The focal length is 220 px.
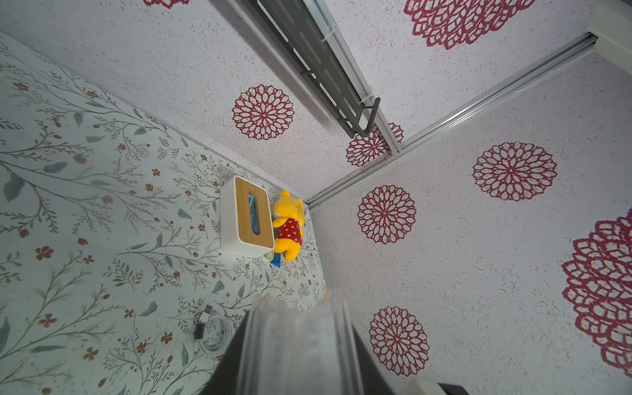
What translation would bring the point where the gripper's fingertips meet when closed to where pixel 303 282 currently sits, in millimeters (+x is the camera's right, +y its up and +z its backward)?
(9, -208, -609)

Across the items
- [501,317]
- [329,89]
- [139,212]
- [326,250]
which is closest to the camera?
[139,212]

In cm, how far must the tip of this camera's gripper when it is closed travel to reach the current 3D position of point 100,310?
35.2

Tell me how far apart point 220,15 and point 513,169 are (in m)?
0.829

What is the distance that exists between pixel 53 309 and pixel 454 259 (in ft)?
2.807

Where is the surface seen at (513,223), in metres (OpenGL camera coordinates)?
(0.583, -0.072, -0.602)

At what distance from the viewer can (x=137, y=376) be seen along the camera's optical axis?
29.9 cm

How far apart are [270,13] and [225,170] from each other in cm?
38.1

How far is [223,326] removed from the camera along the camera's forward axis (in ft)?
1.384

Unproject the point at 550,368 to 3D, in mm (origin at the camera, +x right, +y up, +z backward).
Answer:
(564, -363, -497)

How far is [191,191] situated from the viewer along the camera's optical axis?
496 millimetres

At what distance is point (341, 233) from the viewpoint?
0.907 m

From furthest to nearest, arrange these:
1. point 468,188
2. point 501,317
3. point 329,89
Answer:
point 468,188, point 501,317, point 329,89

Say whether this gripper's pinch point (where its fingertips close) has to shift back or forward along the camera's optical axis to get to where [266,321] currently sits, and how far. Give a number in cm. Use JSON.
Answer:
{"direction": "back", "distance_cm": 2.5}

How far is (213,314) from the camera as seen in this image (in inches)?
16.35

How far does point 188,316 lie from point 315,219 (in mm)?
681

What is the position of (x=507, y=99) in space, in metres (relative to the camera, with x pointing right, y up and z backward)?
(0.643, 0.280, -0.685)

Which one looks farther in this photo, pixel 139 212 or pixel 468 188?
pixel 468 188

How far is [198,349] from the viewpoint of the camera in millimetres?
371

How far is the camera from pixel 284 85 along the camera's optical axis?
0.547 metres

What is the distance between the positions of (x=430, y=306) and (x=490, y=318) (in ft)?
0.451

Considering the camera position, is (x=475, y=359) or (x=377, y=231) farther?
(x=377, y=231)

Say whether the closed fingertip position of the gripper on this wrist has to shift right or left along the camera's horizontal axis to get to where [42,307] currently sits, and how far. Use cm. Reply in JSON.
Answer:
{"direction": "left", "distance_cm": 30.5}

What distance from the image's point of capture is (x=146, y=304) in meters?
0.342

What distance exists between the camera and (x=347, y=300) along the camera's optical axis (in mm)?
816

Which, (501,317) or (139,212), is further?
(501,317)

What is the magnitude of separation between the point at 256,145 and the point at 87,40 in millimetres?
400
